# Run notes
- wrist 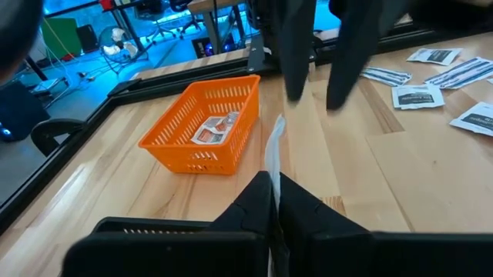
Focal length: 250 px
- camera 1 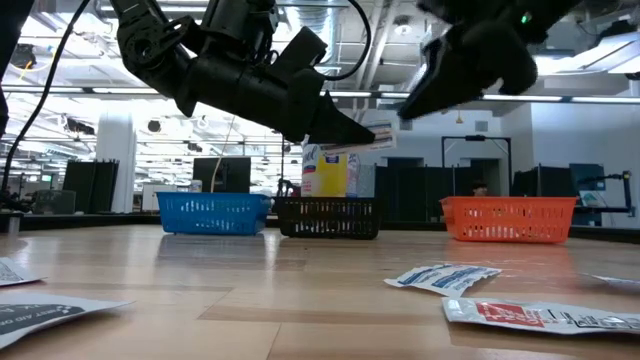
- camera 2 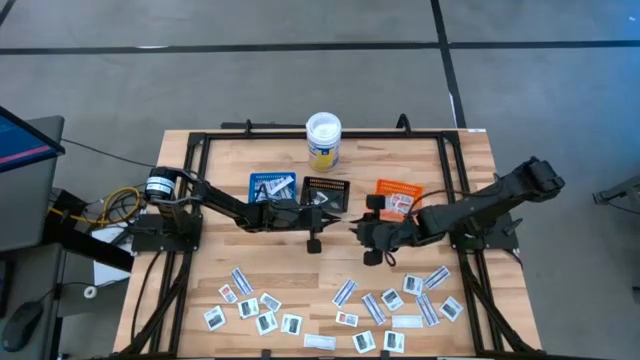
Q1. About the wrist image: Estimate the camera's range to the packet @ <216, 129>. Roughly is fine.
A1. It's 364 mm away.

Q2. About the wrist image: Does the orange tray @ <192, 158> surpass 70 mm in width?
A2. yes

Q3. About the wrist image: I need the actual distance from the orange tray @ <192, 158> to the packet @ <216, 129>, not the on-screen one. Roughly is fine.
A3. approx 88 mm

